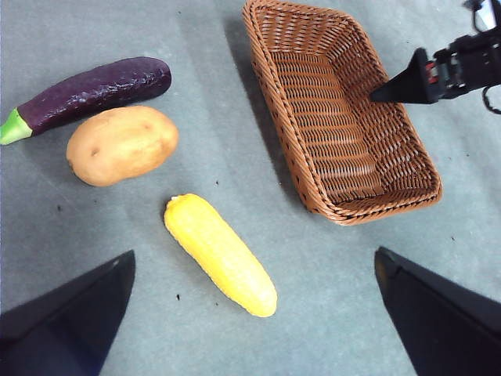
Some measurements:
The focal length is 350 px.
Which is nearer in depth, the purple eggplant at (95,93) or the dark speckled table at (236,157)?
The purple eggplant
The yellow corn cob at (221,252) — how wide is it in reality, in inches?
Roughly 1.6 inches
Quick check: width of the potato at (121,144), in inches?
Roughly 2.4 inches
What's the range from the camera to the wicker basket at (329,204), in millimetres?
Roughly 345 millimetres
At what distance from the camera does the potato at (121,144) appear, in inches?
Roughly 11.4 inches
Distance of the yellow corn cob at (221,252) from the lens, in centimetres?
Roughly 30.3 centimetres
